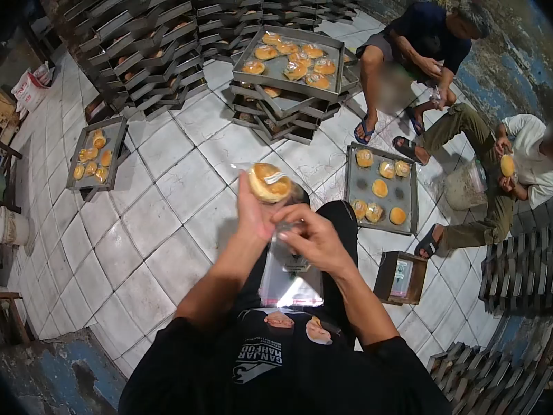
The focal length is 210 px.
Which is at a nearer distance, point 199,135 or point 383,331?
point 383,331

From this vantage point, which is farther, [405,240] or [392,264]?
[405,240]

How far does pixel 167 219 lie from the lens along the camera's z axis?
3.192ft

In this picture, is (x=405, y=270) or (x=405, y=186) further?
(x=405, y=186)

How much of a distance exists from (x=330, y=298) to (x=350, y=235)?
194mm

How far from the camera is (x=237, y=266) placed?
0.357 m

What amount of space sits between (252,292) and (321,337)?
0.174 meters

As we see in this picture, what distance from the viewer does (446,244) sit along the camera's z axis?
872mm

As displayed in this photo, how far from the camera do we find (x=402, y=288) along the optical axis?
2.896 feet

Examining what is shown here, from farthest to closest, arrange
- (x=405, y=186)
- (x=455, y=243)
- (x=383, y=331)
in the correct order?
(x=405, y=186)
(x=455, y=243)
(x=383, y=331)

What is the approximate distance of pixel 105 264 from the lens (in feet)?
2.962

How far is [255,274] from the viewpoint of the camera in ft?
1.403

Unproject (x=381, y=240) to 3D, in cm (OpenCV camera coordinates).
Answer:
(55.0, 17.3, 100.8)

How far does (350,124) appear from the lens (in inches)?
45.54

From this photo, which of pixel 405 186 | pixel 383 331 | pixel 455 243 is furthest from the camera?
pixel 405 186

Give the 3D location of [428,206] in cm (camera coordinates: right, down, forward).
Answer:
(96.2, -0.8, 109.4)

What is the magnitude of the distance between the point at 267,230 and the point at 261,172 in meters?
0.120

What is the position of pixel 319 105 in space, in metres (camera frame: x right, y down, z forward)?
(0.190, -0.456, 0.861)

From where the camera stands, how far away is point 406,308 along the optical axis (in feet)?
3.028

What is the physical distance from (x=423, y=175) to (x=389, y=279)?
30.57 inches

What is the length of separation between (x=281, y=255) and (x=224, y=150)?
0.792 metres

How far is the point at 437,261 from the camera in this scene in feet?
3.259

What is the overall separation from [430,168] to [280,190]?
1345 mm
